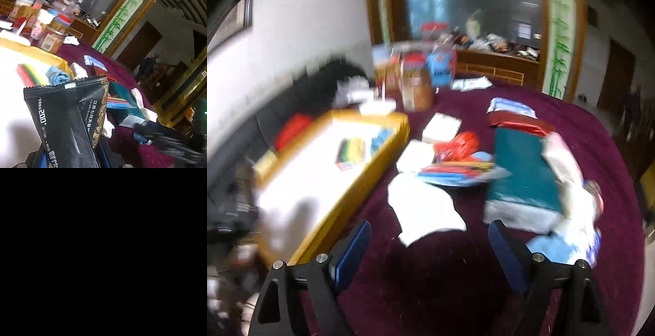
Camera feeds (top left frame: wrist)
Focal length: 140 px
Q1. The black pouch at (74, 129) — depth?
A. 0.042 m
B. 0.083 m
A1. B

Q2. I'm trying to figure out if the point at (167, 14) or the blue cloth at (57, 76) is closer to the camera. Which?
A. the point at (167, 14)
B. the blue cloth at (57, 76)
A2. B

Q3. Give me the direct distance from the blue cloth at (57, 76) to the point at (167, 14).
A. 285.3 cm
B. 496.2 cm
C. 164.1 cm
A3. B

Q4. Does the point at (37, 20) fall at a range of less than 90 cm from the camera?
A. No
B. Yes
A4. B

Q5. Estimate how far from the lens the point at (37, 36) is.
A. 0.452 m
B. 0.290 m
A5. A

